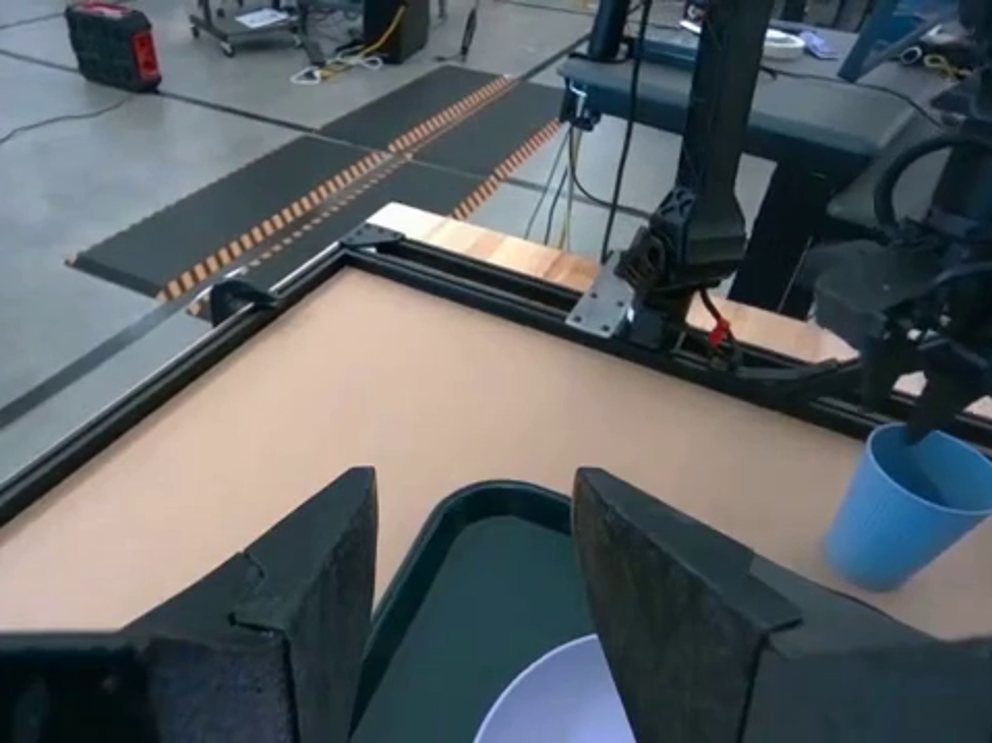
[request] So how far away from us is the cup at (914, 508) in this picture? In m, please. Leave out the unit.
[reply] 0.490
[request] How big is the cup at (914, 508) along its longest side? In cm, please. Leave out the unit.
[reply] 14.0
